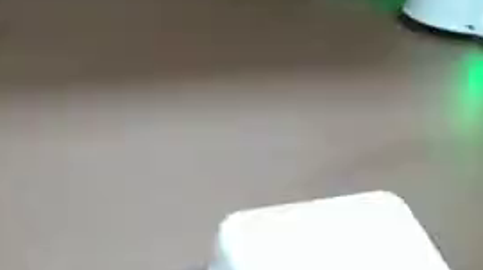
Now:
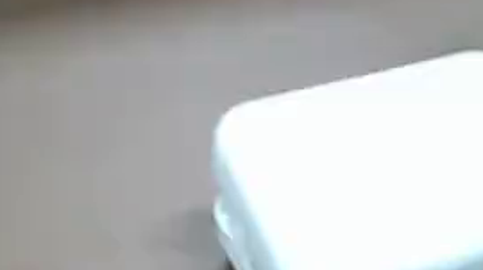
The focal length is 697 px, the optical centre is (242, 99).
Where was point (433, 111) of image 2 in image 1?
[353, 230]
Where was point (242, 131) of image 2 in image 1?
[236, 230]
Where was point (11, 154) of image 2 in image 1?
[51, 212]
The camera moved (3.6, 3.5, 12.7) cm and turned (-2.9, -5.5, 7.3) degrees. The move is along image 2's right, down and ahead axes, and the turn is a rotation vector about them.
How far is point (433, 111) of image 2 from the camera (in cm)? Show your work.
Same point in image 1: (353, 230)
Lens distortion: small
With the camera's turn undone = (353, 230) rotated by (2.9, 5.5, -7.3) degrees = (435, 177)
Shift in y = 177 - 111 = 66 px
Pixels from centre = 177 - 99 = 78 px
Depth = (focal length * move down - pixels from centre * move ahead) / shift = (697 * 3.5 - 78 * 12.7) / 66 = (2439.5 - 990.6) / 66 = 1448.9 / 66 = 22.0 cm
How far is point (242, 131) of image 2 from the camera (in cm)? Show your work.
Same point in image 1: (236, 230)
Lens distortion: small
With the camera's turn undone = (236, 230) rotated by (2.9, 5.5, -7.3) degrees = (317, 190)
Shift in x = 317 - 242 = 75 px
Pixels from centre = 317 - 242 = 75 px
Depth = (focal length * move right - pixels from centre * move ahead) / shift = (697 * 3.6 - 75 * 12.7) / 75 = (2509.2 - 952.5) / 75 = 1556.7 / 75 = 20.8 cm
